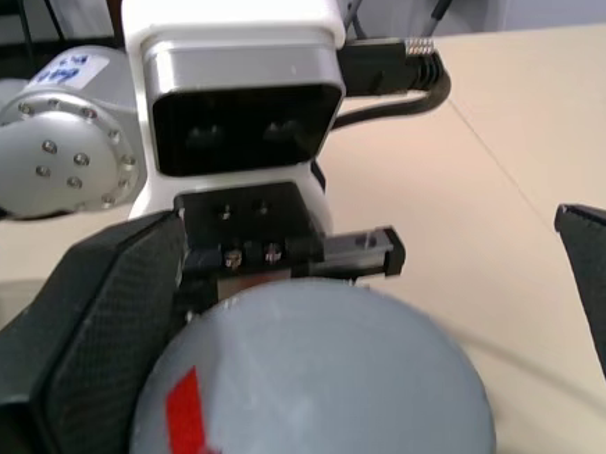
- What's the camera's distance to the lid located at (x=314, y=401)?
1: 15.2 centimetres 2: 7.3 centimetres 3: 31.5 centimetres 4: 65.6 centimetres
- 2: 7.3 centimetres
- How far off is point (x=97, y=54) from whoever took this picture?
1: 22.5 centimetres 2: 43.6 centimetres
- 1: 22.5 centimetres
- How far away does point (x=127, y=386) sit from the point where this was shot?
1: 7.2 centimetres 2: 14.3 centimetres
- 1: 7.2 centimetres
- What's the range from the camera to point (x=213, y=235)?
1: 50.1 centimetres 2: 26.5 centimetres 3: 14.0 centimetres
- 3: 14.0 centimetres
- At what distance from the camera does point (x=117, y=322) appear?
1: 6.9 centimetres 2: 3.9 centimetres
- 1: 6.9 centimetres
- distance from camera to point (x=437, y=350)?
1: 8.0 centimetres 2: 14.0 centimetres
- 1: 8.0 centimetres
